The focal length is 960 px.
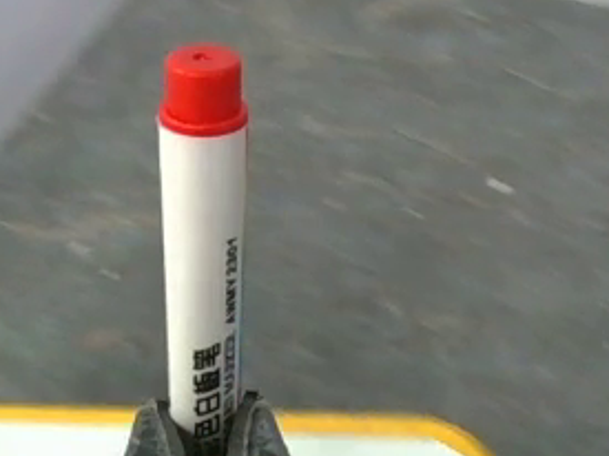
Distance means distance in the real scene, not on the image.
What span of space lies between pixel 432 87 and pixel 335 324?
188 mm

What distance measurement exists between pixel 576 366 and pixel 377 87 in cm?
27.0

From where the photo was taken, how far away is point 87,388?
648mm

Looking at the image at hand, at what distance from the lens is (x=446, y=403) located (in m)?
0.533

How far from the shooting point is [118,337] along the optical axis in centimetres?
66.4

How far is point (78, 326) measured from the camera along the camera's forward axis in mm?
688

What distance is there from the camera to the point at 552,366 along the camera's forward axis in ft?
1.709

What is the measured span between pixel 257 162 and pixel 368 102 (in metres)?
0.090

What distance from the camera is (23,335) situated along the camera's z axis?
2.317 ft

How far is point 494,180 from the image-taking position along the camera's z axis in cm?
61.0

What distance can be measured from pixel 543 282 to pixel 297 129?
0.767 ft

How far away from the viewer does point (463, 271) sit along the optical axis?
0.579 metres

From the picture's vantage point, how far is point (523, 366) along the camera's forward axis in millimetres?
528

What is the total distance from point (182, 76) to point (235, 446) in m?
0.047

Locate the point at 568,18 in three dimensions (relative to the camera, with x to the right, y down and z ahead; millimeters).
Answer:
(172, -136, 663)

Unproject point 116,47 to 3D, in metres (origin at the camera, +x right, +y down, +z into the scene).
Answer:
(-0.172, -0.161, 0.873)

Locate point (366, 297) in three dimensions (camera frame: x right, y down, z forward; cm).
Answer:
(3.7, 4.4, 59.7)

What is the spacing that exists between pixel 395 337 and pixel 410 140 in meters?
0.151
